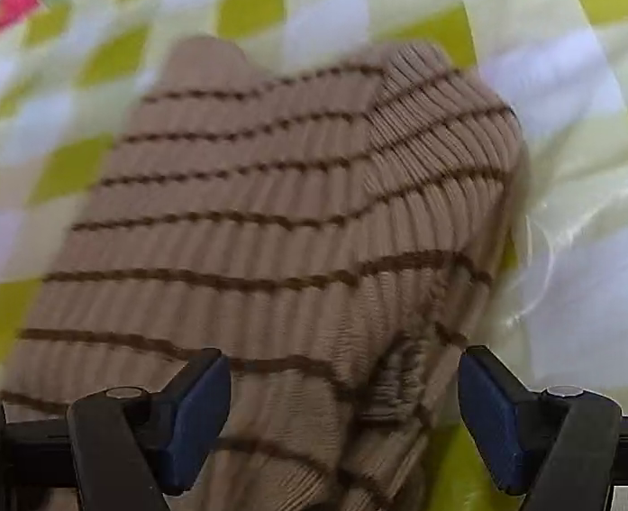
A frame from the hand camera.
point <20, 294> distance from viewpoint (centimetres) ... 33.4
point <605, 412> distance to camera (centimetres) ... 8.8
straight-line distance point <614, 373> to point <382, 424> (centimetres) ... 6.9
3D dist point <432, 92> to point <33, 243> (centimetres) ... 24.1
point <605, 412> to point <20, 294> dist (centimetres) ... 31.5
viewer distance to point <382, 424> (centimetres) ... 17.1
